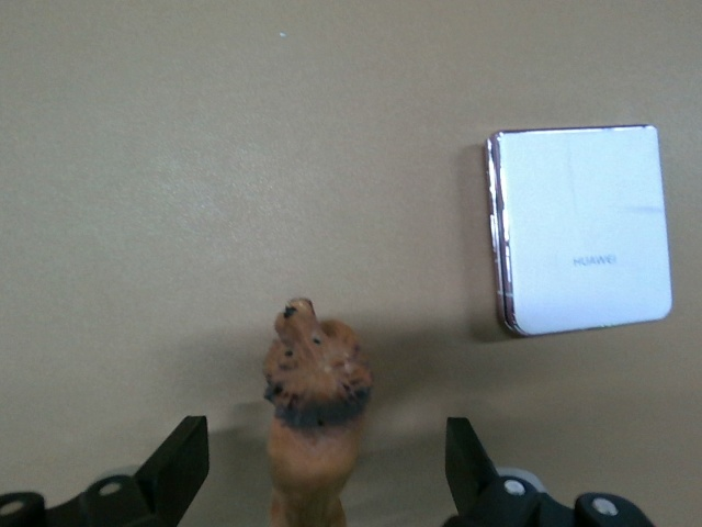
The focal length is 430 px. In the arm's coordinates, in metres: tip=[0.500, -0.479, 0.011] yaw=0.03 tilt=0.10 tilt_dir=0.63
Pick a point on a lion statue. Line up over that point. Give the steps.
Lion statue: at (316, 413)
Where the gripper would land: (327, 429)
Gap right in the image ≈ -0.003 m
Gap up in the image ≈ 0.024 m
Image right, in the arm's axes = (cos(yaw), sin(yaw)) = (cos(0.03), sin(0.03)) = (1.000, 0.030)
Image up, in the arm's axes = (-sin(yaw), cos(yaw)) = (-0.030, 1.000)
Move = gap right × image right + gap up × image up = -0.003 × (1.000, 0.030) + 0.024 × (-0.030, 1.000) = (-0.004, 0.024) m
New position = tip + move = (0.500, -0.479) + (-0.004, 0.024) = (0.496, -0.455) m
Distance to move = √((-0.004)² + 0.024²) = 0.024 m
Lined up to begin with (within 0.02 m)? 0.024 ≥ 0.02, so no
